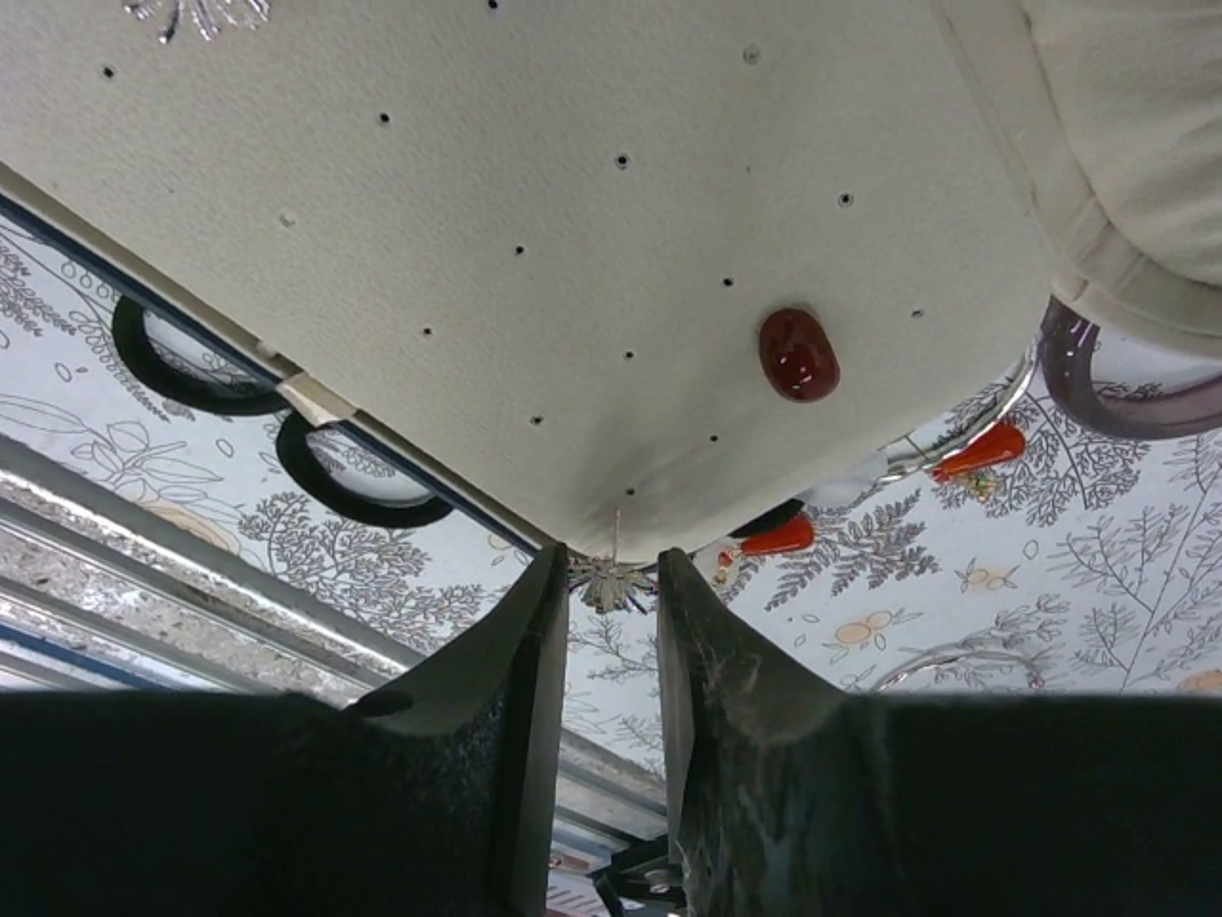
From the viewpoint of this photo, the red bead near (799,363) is 12.2 centimetres away.
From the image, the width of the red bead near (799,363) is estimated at 1.1 centimetres.
